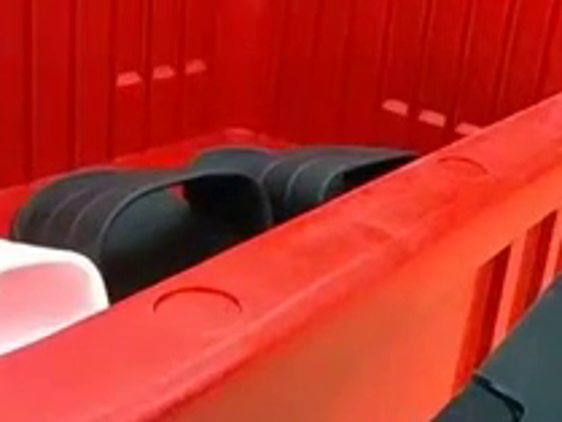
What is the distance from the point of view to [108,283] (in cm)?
43.6

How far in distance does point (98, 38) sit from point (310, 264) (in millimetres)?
545

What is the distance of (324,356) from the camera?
12.0 cm

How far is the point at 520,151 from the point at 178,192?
32.9 centimetres

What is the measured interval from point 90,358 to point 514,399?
0.047 metres

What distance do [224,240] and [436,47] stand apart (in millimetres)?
246

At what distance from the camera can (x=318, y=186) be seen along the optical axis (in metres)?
0.492

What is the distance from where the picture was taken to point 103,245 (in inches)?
17.35

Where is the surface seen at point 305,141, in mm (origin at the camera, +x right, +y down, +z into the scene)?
(22, -58, 736)

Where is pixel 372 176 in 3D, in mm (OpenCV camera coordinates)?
(53, -20, 503)

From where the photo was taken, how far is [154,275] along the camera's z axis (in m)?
0.453

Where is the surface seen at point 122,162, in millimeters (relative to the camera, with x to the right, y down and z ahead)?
(-110, -36, 683)

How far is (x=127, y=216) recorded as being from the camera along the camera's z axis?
0.457 meters

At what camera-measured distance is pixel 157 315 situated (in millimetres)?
106

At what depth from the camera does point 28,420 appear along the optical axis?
0.089 metres

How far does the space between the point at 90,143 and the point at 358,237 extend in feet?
1.804

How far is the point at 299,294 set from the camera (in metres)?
0.112

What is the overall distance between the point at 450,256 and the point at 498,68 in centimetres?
49.0
